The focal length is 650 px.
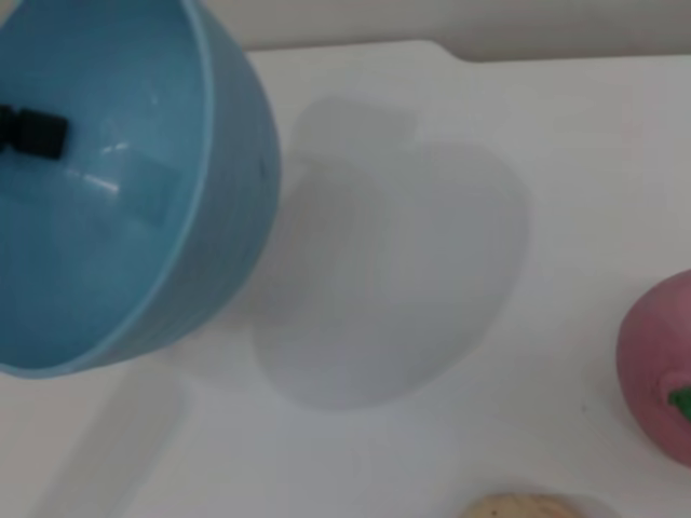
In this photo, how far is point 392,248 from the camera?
328 millimetres

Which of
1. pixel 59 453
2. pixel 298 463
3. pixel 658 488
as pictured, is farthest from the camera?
pixel 59 453

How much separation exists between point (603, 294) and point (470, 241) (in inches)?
2.69

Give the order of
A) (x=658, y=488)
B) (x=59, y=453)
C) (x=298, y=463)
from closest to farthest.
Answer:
1. (x=658, y=488)
2. (x=298, y=463)
3. (x=59, y=453)

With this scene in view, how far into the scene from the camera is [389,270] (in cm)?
32.0

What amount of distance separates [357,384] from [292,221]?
0.128 meters

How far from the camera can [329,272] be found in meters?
0.341

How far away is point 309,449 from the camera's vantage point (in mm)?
281

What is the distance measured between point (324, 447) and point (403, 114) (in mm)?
203

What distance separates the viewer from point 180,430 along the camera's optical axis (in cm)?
32.6

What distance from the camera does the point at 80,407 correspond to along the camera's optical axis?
1.235 ft

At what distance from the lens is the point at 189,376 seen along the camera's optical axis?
1.136 ft

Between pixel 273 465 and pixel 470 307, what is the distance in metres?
0.109

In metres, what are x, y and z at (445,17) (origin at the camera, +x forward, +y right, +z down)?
(0.408, 0.057, -0.151)

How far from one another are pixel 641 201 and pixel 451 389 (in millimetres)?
110

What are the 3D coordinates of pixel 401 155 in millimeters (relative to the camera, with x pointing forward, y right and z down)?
(368, 27, -59)

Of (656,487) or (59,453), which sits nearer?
(656,487)

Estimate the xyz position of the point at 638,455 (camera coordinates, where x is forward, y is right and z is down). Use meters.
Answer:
(0.215, 0.093, 0.064)

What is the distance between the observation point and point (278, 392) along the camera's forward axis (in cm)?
30.9

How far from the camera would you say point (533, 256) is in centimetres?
28.2

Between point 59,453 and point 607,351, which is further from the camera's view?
point 59,453

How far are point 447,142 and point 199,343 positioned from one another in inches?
6.85

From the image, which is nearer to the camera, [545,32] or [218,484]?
[218,484]
